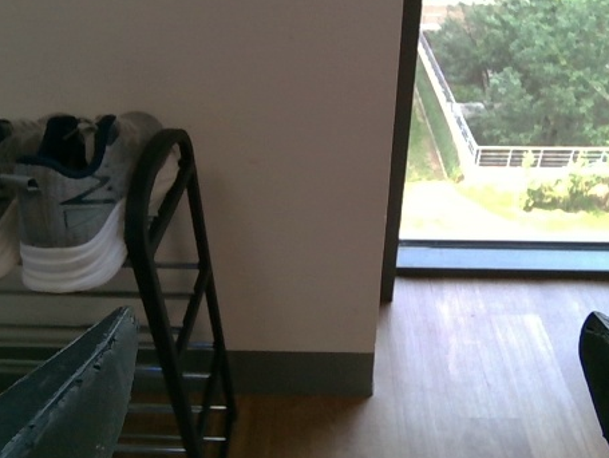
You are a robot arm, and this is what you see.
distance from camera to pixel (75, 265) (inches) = 17.1
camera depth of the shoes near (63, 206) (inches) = 16.8
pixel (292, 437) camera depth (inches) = 35.3
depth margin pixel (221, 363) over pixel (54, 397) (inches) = 29.8
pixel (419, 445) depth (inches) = 34.7
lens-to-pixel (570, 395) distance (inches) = 37.6
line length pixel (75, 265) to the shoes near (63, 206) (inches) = 1.9
